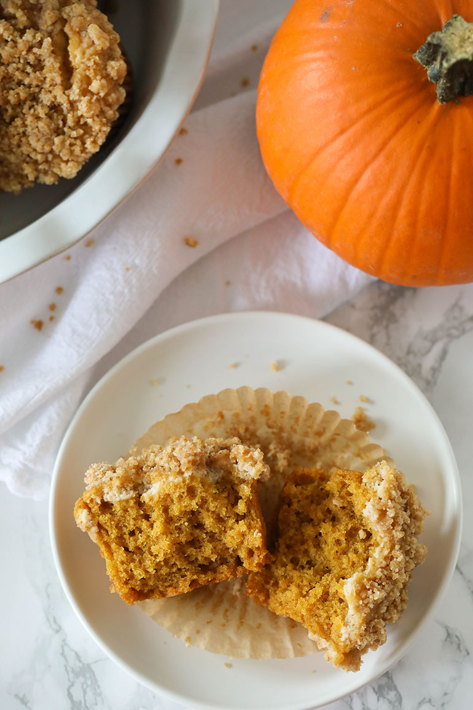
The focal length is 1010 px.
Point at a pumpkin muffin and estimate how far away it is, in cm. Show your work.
Location: (343, 557)
Edges: (325, 658), (373, 466)
Size in pixels = √((373 - 325)² + (658 - 466)²) = 198 px
Actual size ≈ 7.5 cm
Distance = focal length · actual size / size in pixels = 1010 · 7.5 / 198 = 38.3 cm
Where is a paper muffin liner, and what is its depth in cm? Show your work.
Location: (283, 453)
Edges: (221, 651), (283, 391)
Size in pixels = √((283 - 221)² + (651 - 391)²) = 267 px
Actual size ≈ 11.0 cm
Distance = focal length · actual size / size in pixels = 1010 · 11.0 / 267 = 41.6 cm
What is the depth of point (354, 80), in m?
0.361
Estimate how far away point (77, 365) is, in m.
0.426
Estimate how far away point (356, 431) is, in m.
0.414
